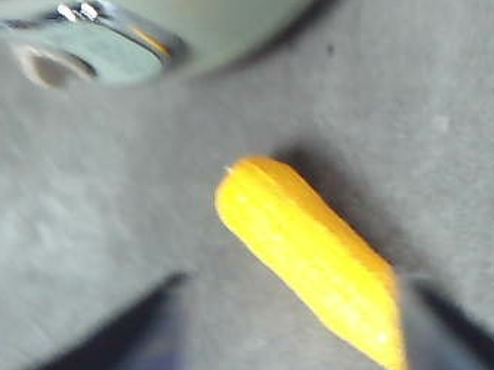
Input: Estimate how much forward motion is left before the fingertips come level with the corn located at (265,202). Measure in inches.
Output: About 7.3 inches
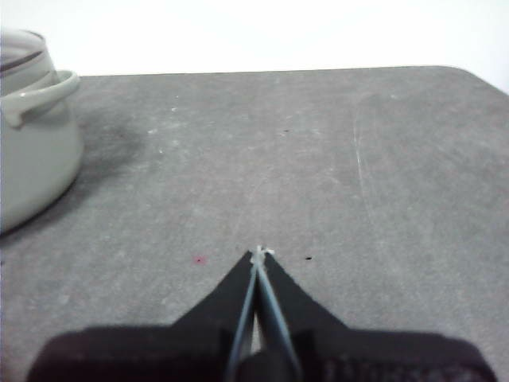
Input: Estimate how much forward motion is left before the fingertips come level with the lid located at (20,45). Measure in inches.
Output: About 11.5 inches
